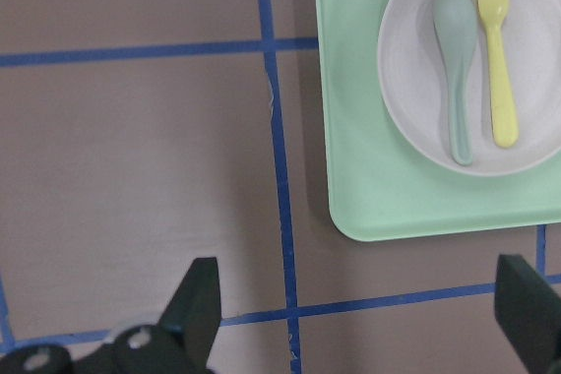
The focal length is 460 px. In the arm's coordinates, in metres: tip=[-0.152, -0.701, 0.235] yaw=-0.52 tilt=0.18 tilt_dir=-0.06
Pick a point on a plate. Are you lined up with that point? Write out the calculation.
Plate: at (556, 35)
Spot straight below the gripper: (298, 171)
Error right in the image ≈ 0.222 m
Error up in the image ≈ 0.111 m
Image right, in the arm's axes = (cos(yaw), sin(yaw)) = (cos(-0.52), sin(-0.52)) = (0.868, -0.497)
Image up, in the arm's axes = (-sin(yaw), cos(yaw)) = (0.497, 0.868)
Move = error right × image right + error up × image up = 0.222 × (0.868, -0.497) + 0.111 × (0.497, 0.868) = (0.248, -0.014) m
Target = tip + move = (-0.152, -0.701) + (0.248, -0.014) = (0.096, -0.715) m
Length of the move = √(0.248² + (-0.014)²) = 0.248 m
Lined up (within 0.02 m)? 0.248 ≥ 0.02, so no
